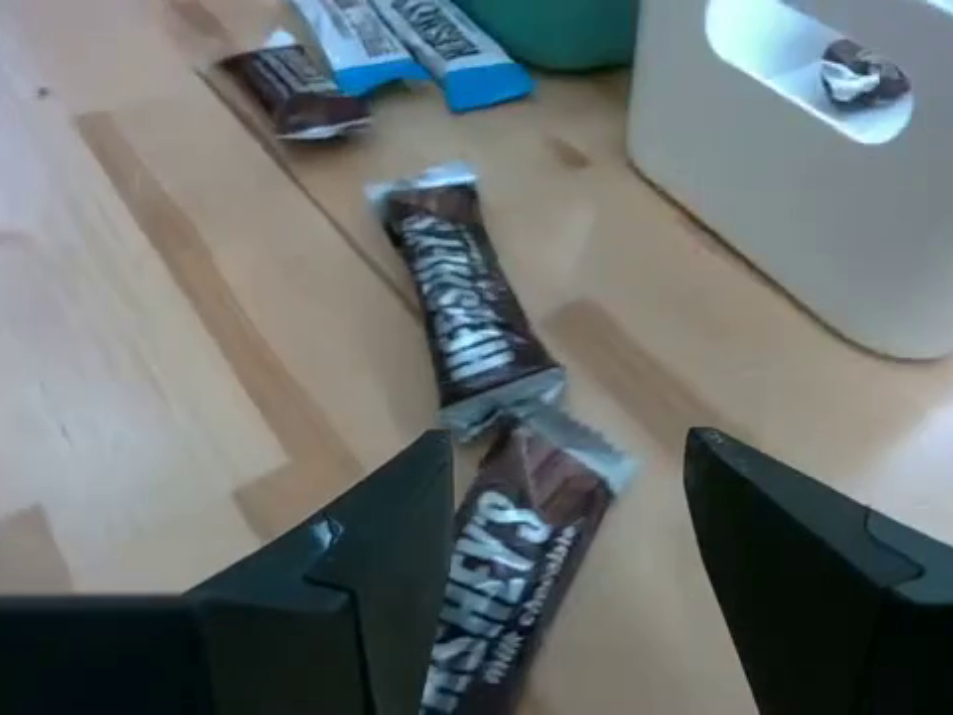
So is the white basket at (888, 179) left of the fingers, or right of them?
The white basket at (888, 179) is positioned to the gripper's right.
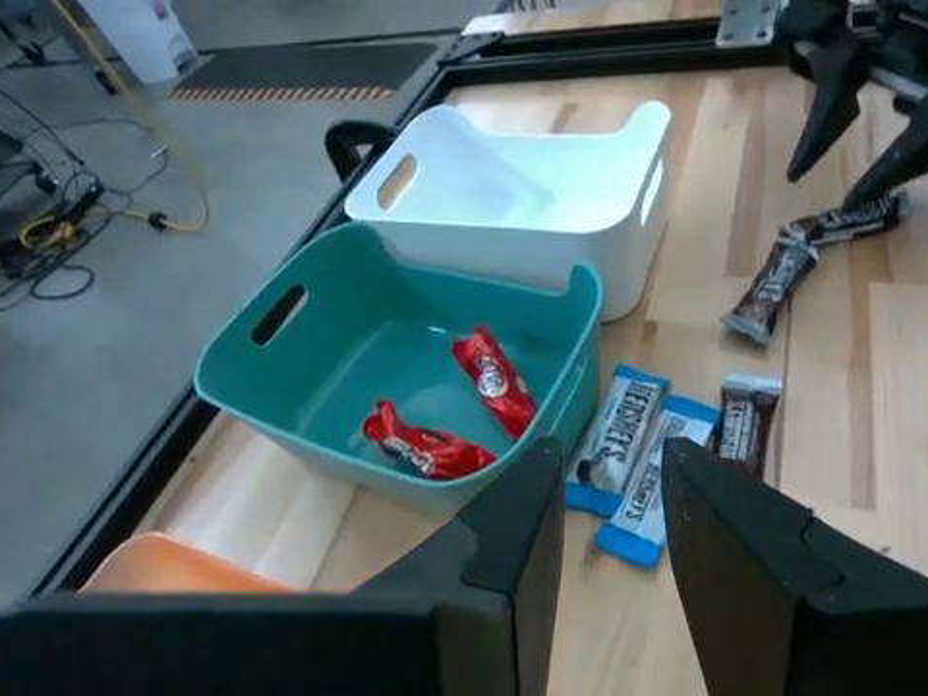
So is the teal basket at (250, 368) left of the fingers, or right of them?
The teal basket at (250, 368) is positioned to the gripper's left.
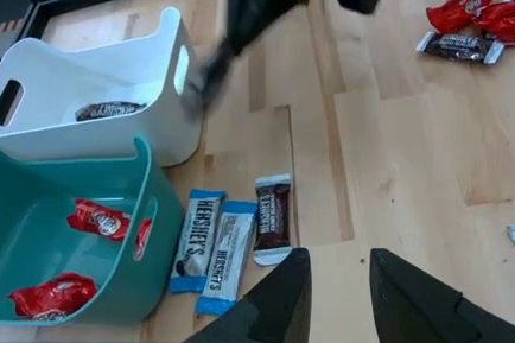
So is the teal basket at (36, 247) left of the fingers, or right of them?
The teal basket at (36, 247) is positioned to the gripper's left.
